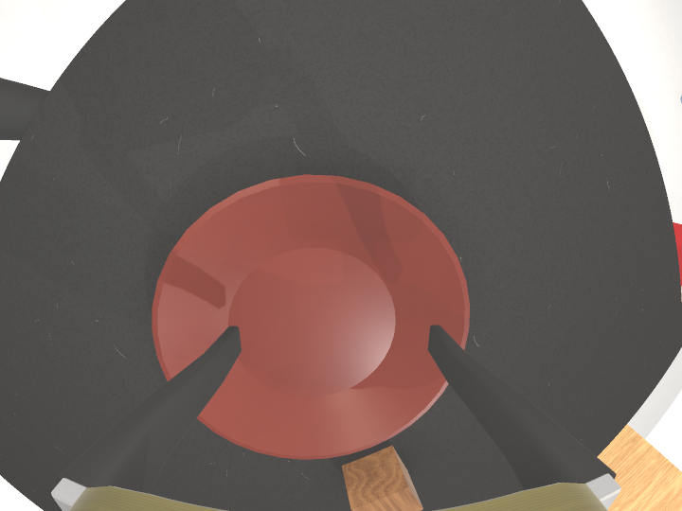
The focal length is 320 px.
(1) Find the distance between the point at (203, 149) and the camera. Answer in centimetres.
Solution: 13.8
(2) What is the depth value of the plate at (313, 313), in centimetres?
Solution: 16.3
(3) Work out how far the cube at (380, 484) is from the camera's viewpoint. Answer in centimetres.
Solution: 17.4
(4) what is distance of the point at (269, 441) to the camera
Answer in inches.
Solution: 6.4
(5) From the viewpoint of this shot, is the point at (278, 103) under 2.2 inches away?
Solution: no
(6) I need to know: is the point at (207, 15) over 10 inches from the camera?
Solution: no
